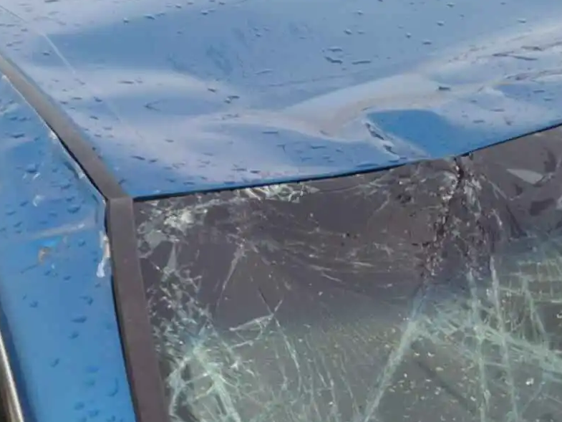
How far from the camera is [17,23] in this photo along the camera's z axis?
1.64 meters

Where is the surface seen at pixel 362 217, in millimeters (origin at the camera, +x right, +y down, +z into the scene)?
(104, 9, 1260)

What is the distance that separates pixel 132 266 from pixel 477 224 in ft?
1.48

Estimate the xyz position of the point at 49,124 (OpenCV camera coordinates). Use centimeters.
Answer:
(-29, -11, 131)

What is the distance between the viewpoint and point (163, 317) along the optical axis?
3.67 ft

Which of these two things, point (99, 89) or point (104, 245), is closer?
point (104, 245)

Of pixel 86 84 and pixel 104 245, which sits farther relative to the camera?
pixel 86 84

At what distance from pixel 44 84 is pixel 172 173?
29 centimetres

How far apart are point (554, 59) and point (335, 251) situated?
564 millimetres

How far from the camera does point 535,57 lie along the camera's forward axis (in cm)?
156

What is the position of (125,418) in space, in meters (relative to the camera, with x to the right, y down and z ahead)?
(-0.16, 0.21, 1.01)

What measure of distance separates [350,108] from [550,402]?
0.50m

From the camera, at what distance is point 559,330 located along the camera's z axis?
4.03ft

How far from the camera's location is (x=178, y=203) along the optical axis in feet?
3.98

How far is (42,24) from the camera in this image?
164 cm

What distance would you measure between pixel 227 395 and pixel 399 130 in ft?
1.50

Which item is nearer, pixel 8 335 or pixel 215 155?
pixel 8 335

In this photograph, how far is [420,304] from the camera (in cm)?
121

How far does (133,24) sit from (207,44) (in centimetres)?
14

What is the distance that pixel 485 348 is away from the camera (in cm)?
119

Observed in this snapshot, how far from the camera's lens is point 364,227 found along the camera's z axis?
1250 millimetres
